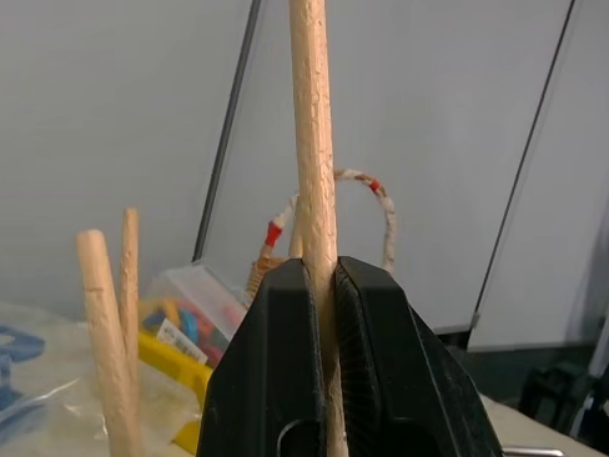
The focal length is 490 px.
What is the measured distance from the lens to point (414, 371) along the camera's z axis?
2.57 inches

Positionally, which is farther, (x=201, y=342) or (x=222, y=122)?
(x=222, y=122)

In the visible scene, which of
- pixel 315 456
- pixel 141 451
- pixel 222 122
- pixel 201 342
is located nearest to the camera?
pixel 315 456

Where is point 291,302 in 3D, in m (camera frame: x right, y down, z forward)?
(-0.002, 0.011, 0.073)

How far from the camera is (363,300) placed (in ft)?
0.248

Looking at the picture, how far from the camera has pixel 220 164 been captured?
949mm

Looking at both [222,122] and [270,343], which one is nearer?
[270,343]

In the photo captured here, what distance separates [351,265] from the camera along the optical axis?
0.295 ft

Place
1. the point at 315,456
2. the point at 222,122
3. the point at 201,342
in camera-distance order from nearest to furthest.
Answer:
the point at 315,456 → the point at 201,342 → the point at 222,122

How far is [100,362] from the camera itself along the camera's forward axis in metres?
0.115

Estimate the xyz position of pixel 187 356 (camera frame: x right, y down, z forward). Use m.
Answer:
(-0.096, 0.105, 0.398)

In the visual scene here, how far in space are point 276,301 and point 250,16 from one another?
92.6 centimetres

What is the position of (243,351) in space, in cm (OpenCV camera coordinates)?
(-0.8, 1.7, 6.7)

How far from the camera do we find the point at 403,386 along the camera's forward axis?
6.3 centimetres

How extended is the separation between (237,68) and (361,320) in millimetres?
905

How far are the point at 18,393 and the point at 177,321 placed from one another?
0.154 m

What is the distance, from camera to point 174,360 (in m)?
0.392

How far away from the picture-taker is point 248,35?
3.015 feet

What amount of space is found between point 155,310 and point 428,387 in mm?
389

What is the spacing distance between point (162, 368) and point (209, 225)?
593 mm

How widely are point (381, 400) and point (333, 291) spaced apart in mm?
31

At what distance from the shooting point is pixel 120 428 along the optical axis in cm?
11.0
